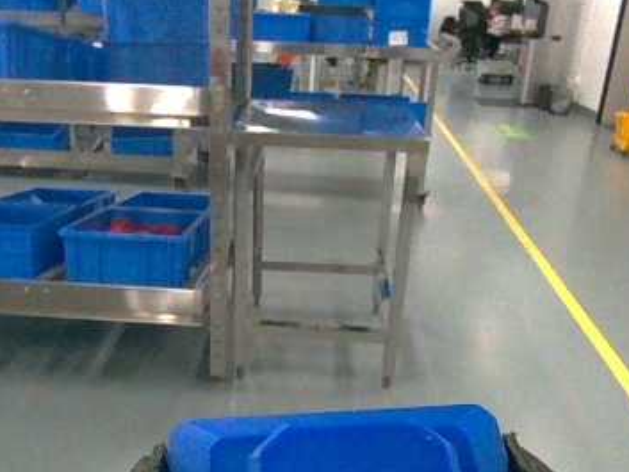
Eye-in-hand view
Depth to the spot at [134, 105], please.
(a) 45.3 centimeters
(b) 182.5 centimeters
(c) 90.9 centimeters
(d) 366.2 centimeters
(b)
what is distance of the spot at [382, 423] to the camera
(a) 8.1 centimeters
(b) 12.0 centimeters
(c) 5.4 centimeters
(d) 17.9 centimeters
(a)
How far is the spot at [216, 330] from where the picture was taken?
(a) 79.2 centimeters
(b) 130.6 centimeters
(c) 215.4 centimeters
(c)
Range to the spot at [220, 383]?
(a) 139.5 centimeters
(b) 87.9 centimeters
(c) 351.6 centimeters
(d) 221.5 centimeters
(d)
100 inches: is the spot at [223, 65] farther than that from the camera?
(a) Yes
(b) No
(b)
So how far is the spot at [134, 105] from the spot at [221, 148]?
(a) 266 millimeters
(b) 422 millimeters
(a)
